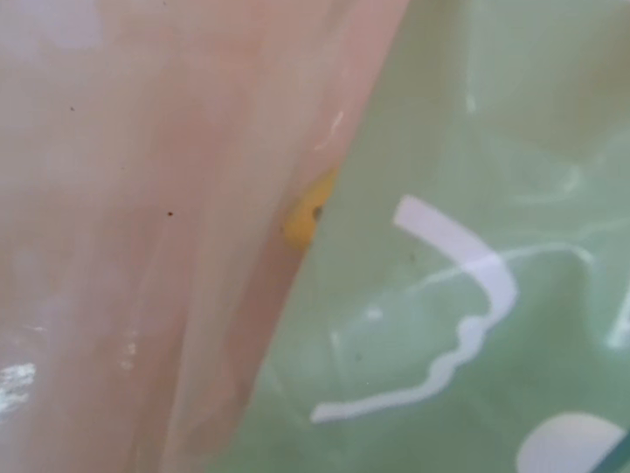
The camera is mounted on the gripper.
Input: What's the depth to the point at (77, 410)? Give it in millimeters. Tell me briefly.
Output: It's roughly 123 mm from the lens.
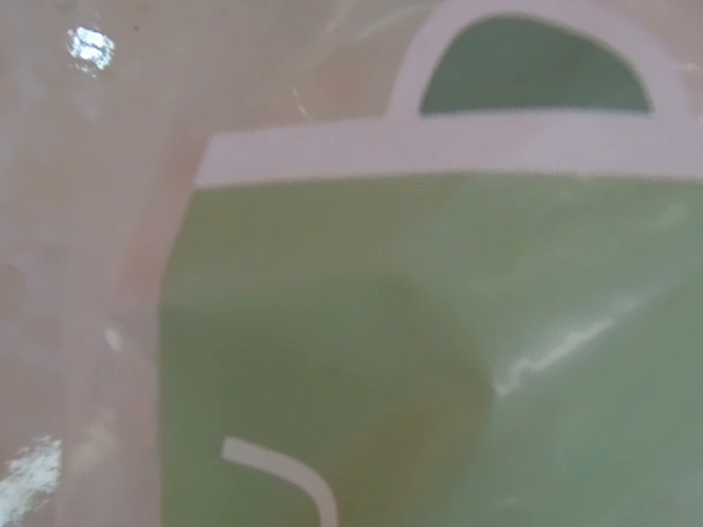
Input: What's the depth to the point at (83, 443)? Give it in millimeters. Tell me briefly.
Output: It's roughly 123 mm from the lens.
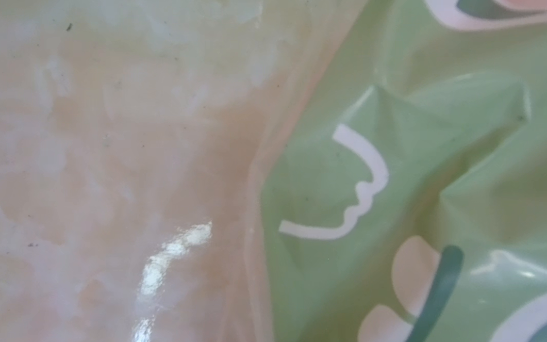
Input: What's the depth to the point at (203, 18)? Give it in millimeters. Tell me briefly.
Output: It's roughly 141 mm from the lens.
